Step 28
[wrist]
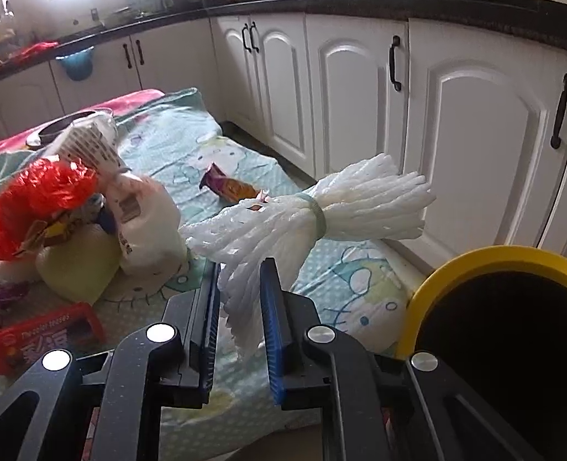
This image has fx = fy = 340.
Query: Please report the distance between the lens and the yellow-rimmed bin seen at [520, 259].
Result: 30.0 cm
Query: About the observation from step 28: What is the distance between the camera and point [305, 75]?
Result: 99.3 cm
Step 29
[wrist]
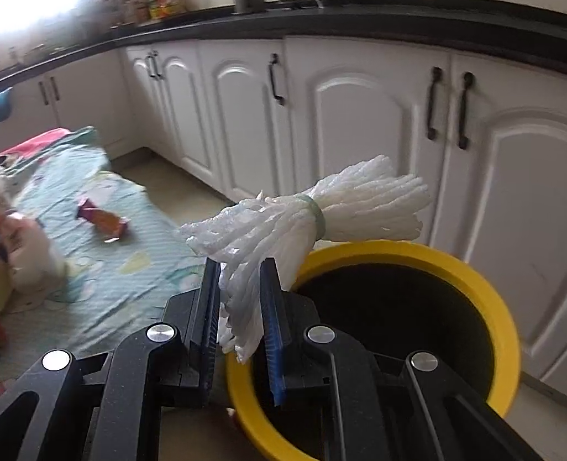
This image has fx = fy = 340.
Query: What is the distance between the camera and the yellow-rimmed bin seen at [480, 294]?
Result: 30.7 cm
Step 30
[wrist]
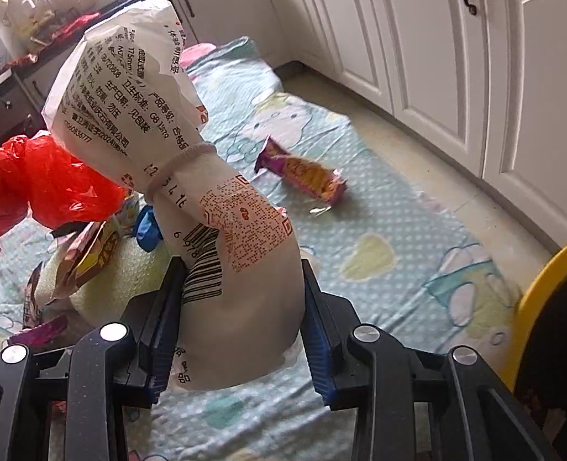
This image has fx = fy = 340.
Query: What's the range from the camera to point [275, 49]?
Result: 153.2 cm
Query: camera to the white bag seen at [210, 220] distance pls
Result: 10.0 cm
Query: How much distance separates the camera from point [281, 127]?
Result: 31.9 cm
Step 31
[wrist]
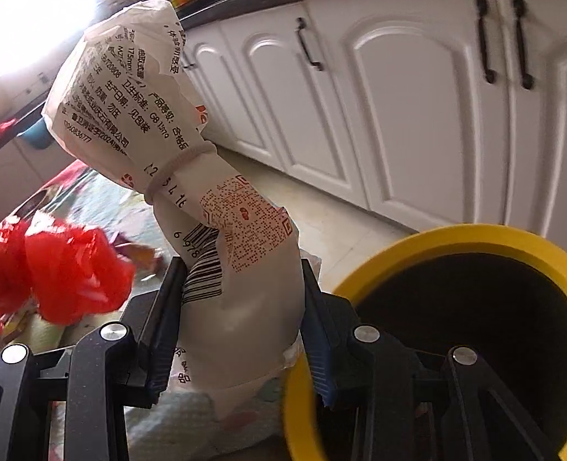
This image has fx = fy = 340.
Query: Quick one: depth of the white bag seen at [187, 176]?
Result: 10.5 cm
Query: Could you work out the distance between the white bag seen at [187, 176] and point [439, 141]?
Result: 59.0 cm
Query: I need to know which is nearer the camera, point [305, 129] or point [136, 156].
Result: point [136, 156]
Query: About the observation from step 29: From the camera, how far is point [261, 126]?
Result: 89.9 cm
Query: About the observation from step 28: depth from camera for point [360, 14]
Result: 67.1 cm
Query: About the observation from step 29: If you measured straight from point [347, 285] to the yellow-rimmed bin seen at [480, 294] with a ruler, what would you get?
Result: 15.6 cm
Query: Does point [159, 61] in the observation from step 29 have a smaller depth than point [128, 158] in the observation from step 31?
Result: no
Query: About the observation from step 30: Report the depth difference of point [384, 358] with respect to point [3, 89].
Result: -96.1 cm
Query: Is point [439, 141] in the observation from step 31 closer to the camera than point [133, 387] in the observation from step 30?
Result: no
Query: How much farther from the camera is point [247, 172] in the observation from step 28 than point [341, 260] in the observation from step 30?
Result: 16.1 cm
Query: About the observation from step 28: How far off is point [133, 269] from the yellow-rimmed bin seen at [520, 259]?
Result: 37.1 cm
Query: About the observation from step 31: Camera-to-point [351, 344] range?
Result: 8.3 cm
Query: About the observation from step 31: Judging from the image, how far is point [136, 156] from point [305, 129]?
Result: 86.2 cm
